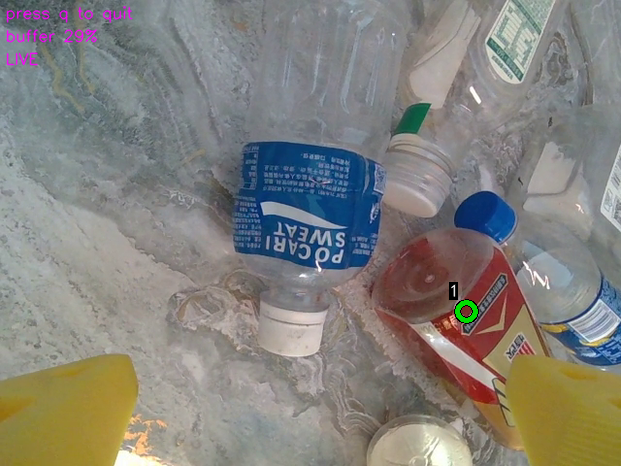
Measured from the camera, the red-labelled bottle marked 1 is 180 millimeters away.
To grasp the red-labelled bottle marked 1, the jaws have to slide right.
